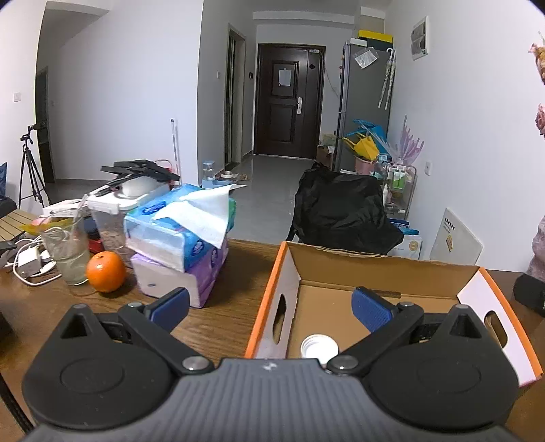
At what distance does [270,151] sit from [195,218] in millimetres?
4400

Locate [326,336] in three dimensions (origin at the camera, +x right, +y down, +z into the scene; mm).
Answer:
(63, 125, 265)

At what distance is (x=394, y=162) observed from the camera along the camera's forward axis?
69.39 inches

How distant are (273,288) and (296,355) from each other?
0.084 metres

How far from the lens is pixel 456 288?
32.4 centimetres

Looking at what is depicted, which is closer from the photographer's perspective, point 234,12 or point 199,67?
point 199,67

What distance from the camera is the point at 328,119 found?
406.4 centimetres

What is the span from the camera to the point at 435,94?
50.32 inches

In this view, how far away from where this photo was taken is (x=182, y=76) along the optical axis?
2.096 metres

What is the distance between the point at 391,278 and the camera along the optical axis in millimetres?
340

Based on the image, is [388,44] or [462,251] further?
[388,44]

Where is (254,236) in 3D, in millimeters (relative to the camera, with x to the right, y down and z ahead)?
(-130, 76, 1969)

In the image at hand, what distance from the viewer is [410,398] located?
41mm

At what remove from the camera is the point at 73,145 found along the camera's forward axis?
258.4cm

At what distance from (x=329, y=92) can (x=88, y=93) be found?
3.691 m

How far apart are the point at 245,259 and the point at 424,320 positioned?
0.358 metres

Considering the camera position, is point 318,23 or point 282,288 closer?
point 282,288
